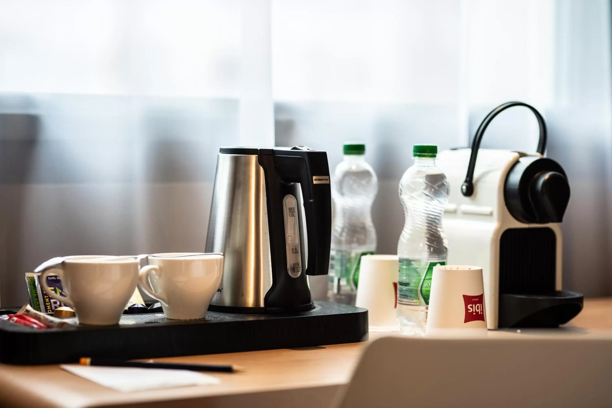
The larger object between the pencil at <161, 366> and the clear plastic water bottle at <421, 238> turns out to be the clear plastic water bottle.
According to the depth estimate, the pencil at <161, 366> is 1131 mm from the camera.
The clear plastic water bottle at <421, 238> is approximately 60 mm in width.
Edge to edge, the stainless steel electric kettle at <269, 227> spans 142 mm.
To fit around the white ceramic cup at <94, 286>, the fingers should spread 99 mm.
